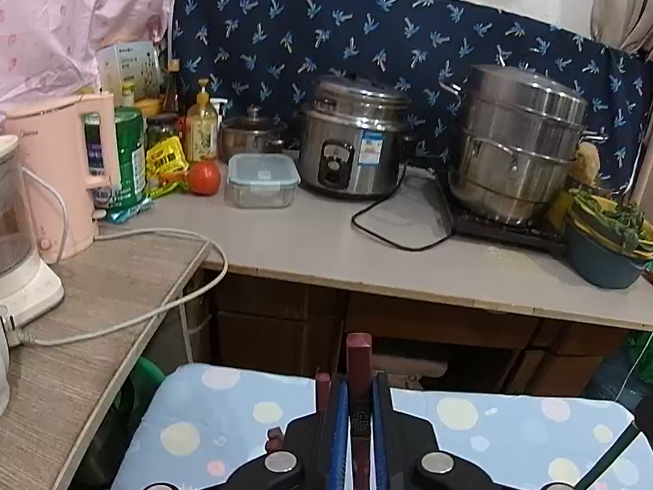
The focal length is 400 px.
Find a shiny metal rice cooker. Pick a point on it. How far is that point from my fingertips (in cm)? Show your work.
Where the fingertips would meet: pixel (359, 384), depth ≈ 13.1 cm
Shiny metal rice cooker: pixel (352, 145), depth ≈ 80.8 cm
Ahead = object depth − fingertip depth = 80.8 − 13.1 = 67.7 cm
Right of the fingertips ≈ -1.5 cm
Down from the fingertips ≈ -31.9 cm
Straight-line distance = √(ahead² + right² + down²) = √(67.7² + (-1.5)² + (-31.9)²) = 74.9 cm
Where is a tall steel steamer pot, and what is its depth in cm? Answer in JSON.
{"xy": [518, 145], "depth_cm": 71.8}
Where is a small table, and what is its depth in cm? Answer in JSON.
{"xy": [520, 429], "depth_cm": 45.7}
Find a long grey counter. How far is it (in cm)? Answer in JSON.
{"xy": [332, 248], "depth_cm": 70.8}
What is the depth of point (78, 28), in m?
0.560
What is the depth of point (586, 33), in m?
0.947
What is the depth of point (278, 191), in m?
0.784
